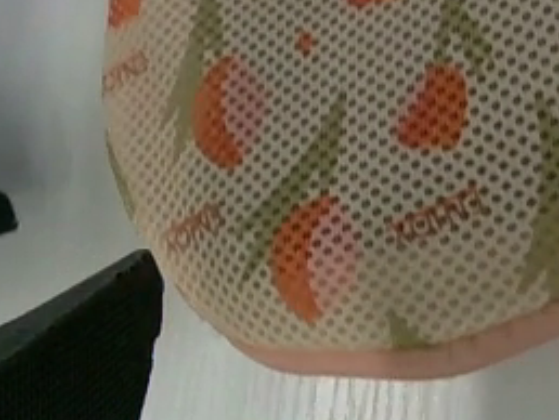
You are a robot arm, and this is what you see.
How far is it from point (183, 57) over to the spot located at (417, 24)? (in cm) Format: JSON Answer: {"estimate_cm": 6.9}
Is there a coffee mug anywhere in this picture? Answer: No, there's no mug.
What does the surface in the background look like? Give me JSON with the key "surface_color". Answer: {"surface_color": "white"}
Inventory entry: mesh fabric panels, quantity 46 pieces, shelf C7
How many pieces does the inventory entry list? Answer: The entry lists 46 pieces.
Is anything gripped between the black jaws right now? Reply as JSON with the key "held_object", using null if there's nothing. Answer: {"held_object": null}
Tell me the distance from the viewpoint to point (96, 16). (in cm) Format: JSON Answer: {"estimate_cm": 29.8}
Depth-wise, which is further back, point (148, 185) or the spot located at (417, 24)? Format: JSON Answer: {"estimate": "point (148, 185)"}
